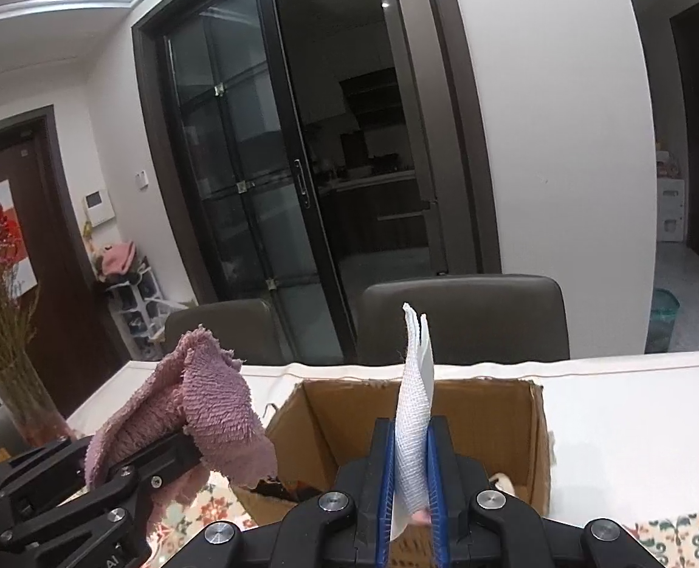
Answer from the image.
<question>Looking at this photo, is pixel <120, 520> or pixel <547, 39> farther from where the picture was taken? Answer in a sentence.</question>
<answer>From the camera's viewpoint, the farther of pixel <120, 520> and pixel <547, 39> is pixel <547, 39>.</answer>
<question>How far is pixel <547, 39> to pixel <467, 223>? Answer in a sentence.</question>
<answer>The distance from pixel <547, 39> to pixel <467, 223> is 760 millimeters.</answer>
<question>Please tell me the depth of pixel <374, 95> as seen from the camera. Answer in a sentence.</question>
<answer>The z-distance from the camera to pixel <374, 95> is 3160 millimeters.</answer>
<question>Need depth of pixel <467, 223> from the camera. Answer in a sentence.</question>
<answer>Relative to the camera, pixel <467, 223> sits at a depth of 1367 millimeters.</answer>
<question>For this photo, is pixel <314, 205> or pixel <335, 517> closer to the camera? Answer in a sentence.</question>
<answer>Of pixel <335, 517> and pixel <314, 205>, the one nearer the lens is pixel <335, 517>.</answer>
<question>What's the depth to pixel <240, 488>? Answer in a sentence.</question>
<answer>Along the camera's viewing axis, pixel <240, 488> is 242 millimeters out.</answer>
